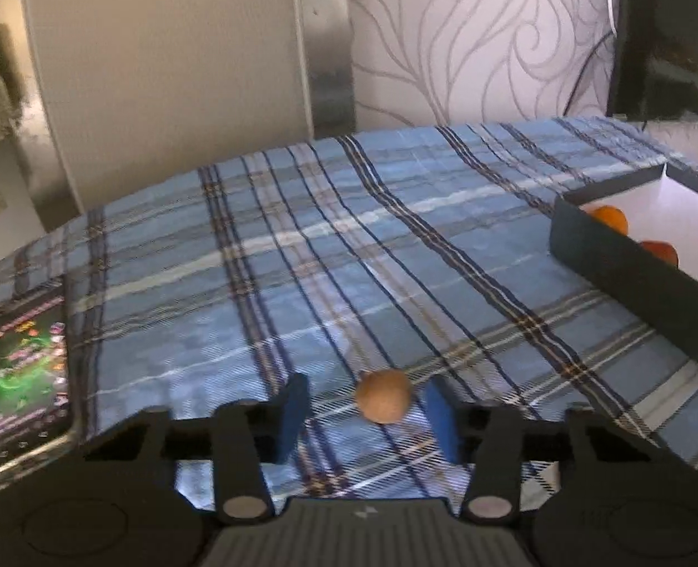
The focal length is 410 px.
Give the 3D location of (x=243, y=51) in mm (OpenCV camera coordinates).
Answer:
(-116, -249, 389)

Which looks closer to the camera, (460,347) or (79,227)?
(460,347)

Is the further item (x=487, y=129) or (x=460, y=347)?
(x=487, y=129)

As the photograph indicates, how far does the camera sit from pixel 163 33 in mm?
345

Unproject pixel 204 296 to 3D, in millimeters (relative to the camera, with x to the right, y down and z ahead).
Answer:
(-90, 8, 249)

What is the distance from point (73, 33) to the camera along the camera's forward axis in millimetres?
300

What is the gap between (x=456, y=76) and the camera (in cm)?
54.1

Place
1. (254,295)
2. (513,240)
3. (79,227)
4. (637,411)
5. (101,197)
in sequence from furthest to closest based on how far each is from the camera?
1. (101,197)
2. (79,227)
3. (513,240)
4. (254,295)
5. (637,411)

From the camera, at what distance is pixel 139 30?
332 mm

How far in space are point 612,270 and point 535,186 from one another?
15.4cm

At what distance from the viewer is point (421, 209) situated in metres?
0.313

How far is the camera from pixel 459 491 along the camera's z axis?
0.464 ft

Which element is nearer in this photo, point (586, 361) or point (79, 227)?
point (586, 361)

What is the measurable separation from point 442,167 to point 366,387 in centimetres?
26.1

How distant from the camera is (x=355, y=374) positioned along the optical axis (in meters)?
0.194

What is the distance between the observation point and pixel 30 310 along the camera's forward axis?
0.244m

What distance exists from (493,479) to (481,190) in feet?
1.004

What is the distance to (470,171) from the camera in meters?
0.363

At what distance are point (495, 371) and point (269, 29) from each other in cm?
40.4

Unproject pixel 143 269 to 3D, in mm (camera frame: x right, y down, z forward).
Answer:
(-150, -11, 276)

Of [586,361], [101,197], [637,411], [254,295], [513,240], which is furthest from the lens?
[101,197]

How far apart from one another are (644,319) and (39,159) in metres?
0.562

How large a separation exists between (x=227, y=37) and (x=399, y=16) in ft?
0.762
